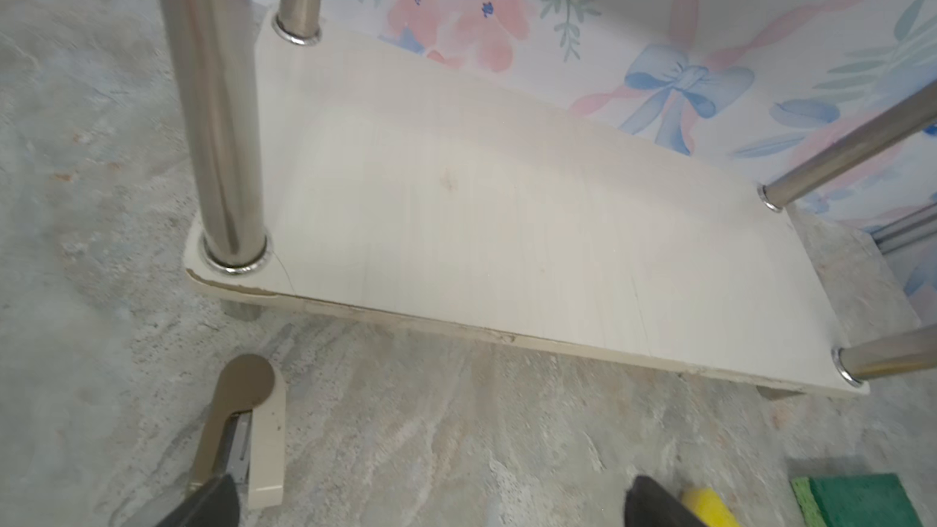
so is the green sponge near column 863, row 524 left of the tool tip or what
Write 1 for yes and 0 for no.

0

What's the vertical misalignment between the gripper heading and the green sponge near column 863, row 524, seen in the wrist cam?

Down: 9.2 inches.

How far from the camera would you say the green sponge near column 863, row 524 is?

12.9 inches.

